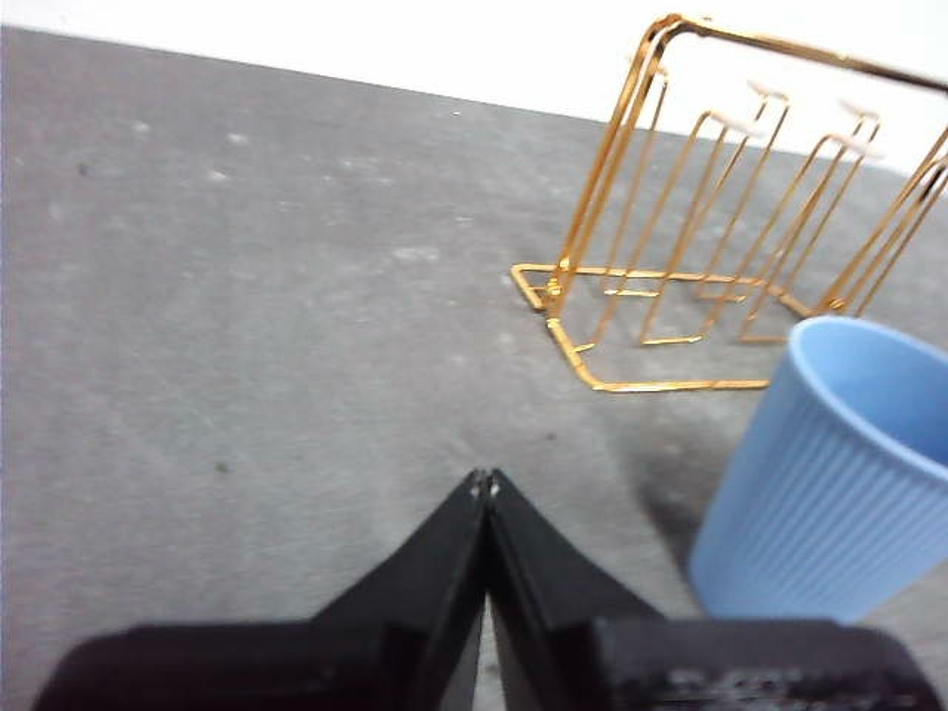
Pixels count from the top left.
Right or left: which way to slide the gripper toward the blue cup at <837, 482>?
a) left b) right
b

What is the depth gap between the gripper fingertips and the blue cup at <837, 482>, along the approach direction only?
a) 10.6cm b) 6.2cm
b

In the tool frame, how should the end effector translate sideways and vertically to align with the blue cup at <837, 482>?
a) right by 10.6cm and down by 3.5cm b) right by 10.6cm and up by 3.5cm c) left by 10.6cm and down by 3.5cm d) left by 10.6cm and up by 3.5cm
a

